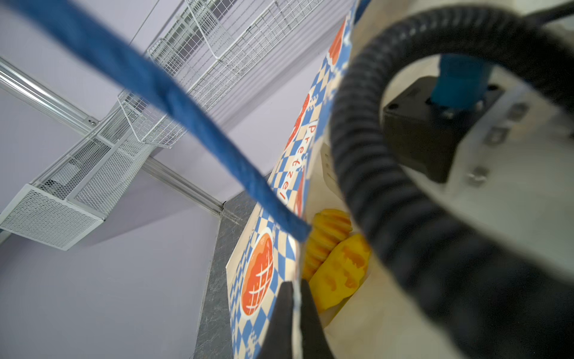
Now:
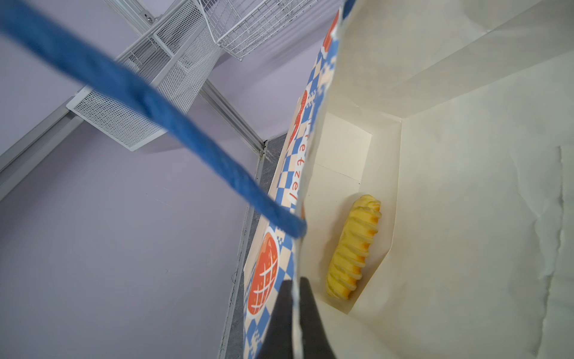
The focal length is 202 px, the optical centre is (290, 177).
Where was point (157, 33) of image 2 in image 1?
[101, 133]
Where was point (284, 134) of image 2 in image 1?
[238, 194]
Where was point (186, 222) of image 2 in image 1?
[133, 308]
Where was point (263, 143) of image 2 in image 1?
[221, 205]
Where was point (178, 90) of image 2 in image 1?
[104, 188]
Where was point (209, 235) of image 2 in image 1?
[161, 317]
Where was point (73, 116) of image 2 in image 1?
[1, 230]
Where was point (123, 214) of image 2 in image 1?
[54, 319]
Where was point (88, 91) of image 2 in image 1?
[10, 209]
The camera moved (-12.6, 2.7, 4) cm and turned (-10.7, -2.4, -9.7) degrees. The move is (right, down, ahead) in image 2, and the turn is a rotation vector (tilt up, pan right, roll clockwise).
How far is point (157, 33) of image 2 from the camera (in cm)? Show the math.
Same point in image 1: (101, 133)
Lens distortion: small, but non-square pixels can throw off triangulation
Depth by eye ≈ 45.2 cm
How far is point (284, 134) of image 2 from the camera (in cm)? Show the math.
Same point in image 1: (238, 194)
Lens distortion: small
With the camera's turn undone = (238, 194) rotated by (10.7, 2.4, 9.7) degrees = (248, 148)
Shift in x = 248 - 284 = -36 px
Pixels from centre = 248 - 290 = -42 px
Depth = (focal length · move right - pixels from centre · move ahead) / shift = (202 · (-12.6) - (-42) · 4) / (-36) = (-2545.2 - (-168)) / (-36) = -2377.2 / (-36) = 66.0 cm
